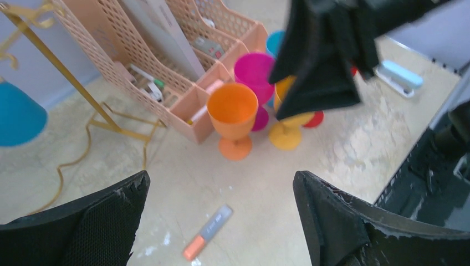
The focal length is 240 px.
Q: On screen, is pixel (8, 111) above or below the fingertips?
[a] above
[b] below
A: [a] above
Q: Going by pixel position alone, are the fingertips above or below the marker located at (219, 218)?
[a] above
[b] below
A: [a] above
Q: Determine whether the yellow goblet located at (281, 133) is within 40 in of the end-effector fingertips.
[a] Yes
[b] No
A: [a] Yes
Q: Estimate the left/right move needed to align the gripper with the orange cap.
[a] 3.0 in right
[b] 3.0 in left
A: [b] 3.0 in left
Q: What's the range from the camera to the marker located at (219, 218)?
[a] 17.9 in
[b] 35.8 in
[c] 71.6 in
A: [a] 17.9 in
